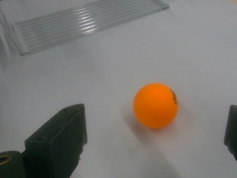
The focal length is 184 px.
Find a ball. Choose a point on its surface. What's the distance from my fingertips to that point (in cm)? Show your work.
Where the fingertips would meet: at (153, 112), depth ≈ 11.2 cm
Ball: at (155, 105), depth ≈ 15.2 cm
Ahead = object depth - fingertip depth = 15.2 - 11.2 = 4.0 cm
Right of the fingertips ≈ 0.5 cm
Down from the fingertips ≈ -0.3 cm
Distance = sqrt(ahead^2 + right^2 + down^2) = sqrt(4.0^2 + 0.5^2 + (-0.3)^2) = 4.0 cm
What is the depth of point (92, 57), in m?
0.241
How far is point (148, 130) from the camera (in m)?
0.176
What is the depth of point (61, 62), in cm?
23.5
